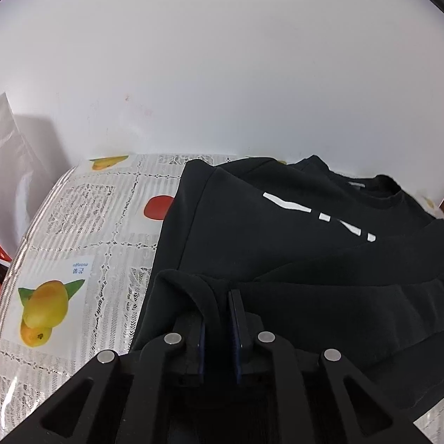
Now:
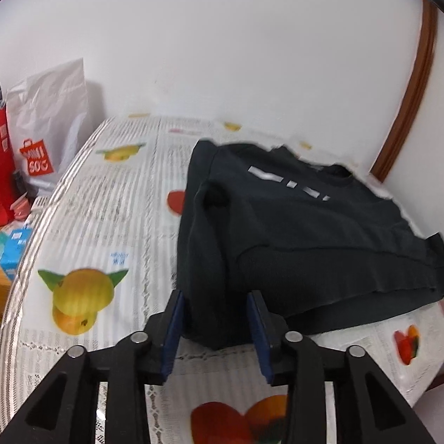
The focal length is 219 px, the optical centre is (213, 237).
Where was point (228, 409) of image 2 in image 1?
out of view
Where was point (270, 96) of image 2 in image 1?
[330, 108]
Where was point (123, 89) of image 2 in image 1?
[82, 119]
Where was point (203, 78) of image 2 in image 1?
[211, 81]
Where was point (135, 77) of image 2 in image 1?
[95, 96]
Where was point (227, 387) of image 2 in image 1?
out of view
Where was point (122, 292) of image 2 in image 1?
moved
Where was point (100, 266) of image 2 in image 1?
moved
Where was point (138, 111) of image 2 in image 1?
[112, 149]
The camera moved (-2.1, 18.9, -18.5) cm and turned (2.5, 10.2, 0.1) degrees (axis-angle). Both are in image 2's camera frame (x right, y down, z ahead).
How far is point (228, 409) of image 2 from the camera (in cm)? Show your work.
Same point in image 1: out of view, so can't triangulate
Estimated depth ≈ 11.5 cm
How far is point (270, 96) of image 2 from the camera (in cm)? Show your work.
Same point in image 1: (330, 108)
Lens distortion: too large to triangulate
Estimated depth ≈ 47.8 cm
